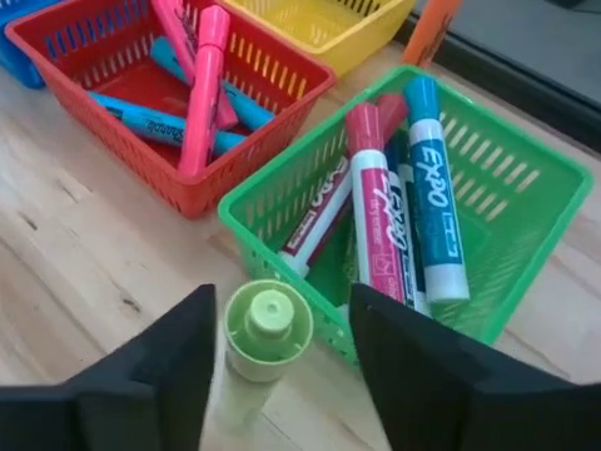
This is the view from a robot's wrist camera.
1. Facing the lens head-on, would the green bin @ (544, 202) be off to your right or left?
left
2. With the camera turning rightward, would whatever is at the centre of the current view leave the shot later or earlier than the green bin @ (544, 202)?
earlier
